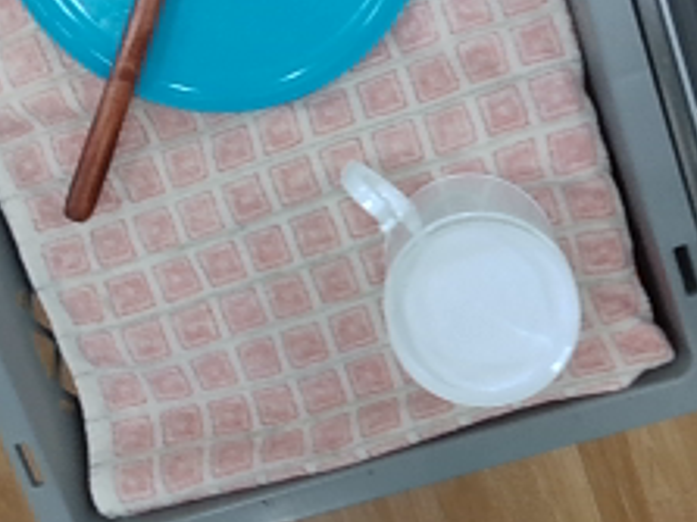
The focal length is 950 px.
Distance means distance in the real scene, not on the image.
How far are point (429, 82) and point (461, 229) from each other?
9.0 centimetres

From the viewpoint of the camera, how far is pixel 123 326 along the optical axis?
1.373 ft

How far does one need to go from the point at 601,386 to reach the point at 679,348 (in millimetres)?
36

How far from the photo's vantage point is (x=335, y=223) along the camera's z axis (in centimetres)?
39.4

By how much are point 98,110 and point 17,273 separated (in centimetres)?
9.4

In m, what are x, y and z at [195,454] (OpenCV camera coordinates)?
(-0.066, 0.084, 0.420)

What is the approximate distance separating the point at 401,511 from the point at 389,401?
0.487ft

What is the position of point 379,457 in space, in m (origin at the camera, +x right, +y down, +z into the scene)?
(0.013, 0.082, 0.401)

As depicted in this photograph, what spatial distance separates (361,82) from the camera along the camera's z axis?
39.0 centimetres

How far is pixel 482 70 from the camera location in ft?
1.230

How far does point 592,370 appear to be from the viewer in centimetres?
38.7

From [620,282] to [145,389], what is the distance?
21.1 centimetres

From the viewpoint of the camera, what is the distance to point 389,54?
386 millimetres

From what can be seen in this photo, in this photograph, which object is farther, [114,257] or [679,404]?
[114,257]

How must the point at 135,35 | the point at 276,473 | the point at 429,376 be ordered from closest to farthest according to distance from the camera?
1. the point at 429,376
2. the point at 135,35
3. the point at 276,473

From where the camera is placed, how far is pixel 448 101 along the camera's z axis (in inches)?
15.05

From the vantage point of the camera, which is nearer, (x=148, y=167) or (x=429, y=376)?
(x=429, y=376)

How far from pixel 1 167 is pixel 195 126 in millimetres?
87

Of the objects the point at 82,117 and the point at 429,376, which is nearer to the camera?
the point at 429,376

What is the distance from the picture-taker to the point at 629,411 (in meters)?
0.381

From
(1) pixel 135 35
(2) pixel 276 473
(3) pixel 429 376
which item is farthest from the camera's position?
(2) pixel 276 473

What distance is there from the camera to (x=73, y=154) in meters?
0.410

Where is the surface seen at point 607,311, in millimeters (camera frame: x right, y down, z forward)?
(105, 20, 386)
